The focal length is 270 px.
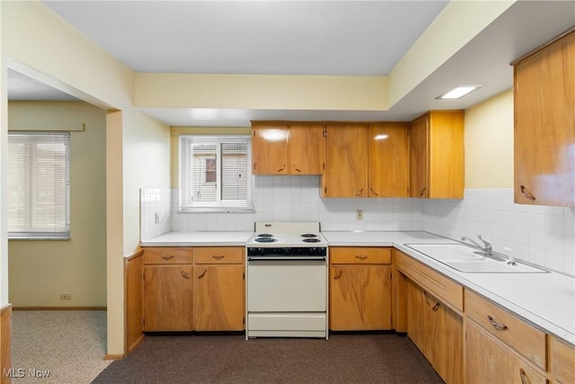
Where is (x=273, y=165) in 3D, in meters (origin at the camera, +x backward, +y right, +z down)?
(-2.88, -0.15, -0.28)

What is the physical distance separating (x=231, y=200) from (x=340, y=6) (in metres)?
2.31

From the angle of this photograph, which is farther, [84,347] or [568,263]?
[84,347]

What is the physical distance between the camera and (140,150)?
2520mm

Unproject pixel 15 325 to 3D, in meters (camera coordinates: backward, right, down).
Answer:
(-2.74, -2.73, 1.34)

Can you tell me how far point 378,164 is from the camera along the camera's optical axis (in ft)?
9.61

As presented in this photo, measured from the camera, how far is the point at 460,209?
8.29 ft

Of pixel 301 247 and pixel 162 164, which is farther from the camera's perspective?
pixel 162 164

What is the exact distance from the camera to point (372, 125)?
2.92 meters

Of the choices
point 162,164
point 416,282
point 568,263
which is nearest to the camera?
point 568,263

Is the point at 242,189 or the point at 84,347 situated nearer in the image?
the point at 84,347

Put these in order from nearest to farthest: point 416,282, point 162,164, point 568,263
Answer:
point 568,263 → point 416,282 → point 162,164

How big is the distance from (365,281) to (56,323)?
3137 millimetres

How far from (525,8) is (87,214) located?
387 centimetres

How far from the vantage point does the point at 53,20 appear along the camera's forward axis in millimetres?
1610

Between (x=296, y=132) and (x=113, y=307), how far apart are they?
7.51 feet

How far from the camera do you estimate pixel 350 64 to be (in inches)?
88.1

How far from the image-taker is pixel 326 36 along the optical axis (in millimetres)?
1829

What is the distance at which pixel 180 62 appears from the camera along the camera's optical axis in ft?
7.27

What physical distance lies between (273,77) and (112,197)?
170 centimetres

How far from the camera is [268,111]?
252 centimetres

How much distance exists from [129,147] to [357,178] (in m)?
2.19

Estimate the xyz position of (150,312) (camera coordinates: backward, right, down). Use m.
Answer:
(-2.54, -1.27, 1.12)
